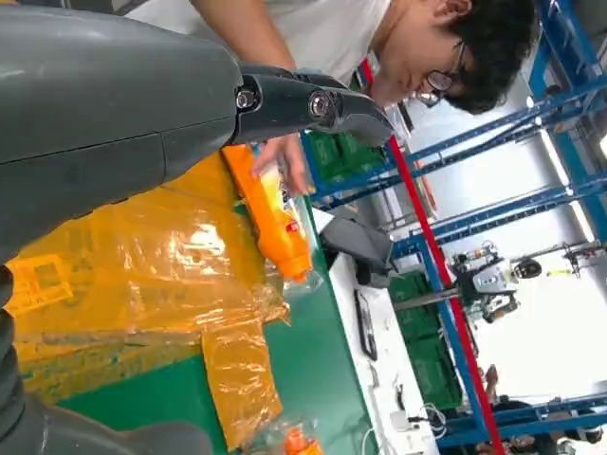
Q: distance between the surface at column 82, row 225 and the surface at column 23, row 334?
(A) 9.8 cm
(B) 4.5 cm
A
